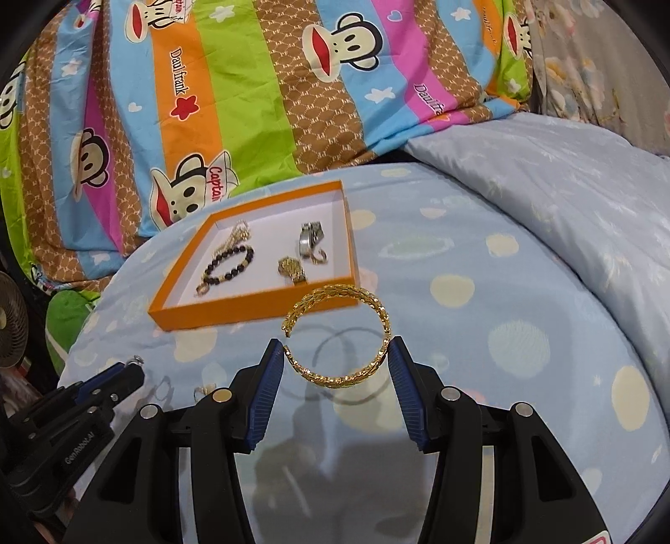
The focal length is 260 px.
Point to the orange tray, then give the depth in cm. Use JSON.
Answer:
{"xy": [251, 306], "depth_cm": 20.2}

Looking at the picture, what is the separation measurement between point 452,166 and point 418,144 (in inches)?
4.50

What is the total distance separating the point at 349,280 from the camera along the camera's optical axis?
7.37 inches

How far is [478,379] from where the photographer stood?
13.5cm

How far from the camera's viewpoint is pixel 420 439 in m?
0.067

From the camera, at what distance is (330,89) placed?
454 mm

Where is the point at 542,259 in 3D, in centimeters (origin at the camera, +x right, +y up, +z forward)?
(19.5, 2.1, 19.0)

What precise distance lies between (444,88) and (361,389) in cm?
66.6

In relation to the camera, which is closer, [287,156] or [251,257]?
[251,257]

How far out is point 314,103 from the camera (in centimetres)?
45.6

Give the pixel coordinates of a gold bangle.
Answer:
(340, 331)

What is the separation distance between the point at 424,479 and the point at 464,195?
326 millimetres

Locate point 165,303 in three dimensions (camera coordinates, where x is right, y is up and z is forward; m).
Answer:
(-0.186, -0.023, 0.237)

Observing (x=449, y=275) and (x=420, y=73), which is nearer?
(x=449, y=275)

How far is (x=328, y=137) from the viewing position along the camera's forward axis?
46.6 centimetres

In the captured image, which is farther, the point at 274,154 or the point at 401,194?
the point at 274,154

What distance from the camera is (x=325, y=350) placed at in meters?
0.178

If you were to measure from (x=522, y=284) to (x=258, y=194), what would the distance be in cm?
42.9

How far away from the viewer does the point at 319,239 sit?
0.289 m
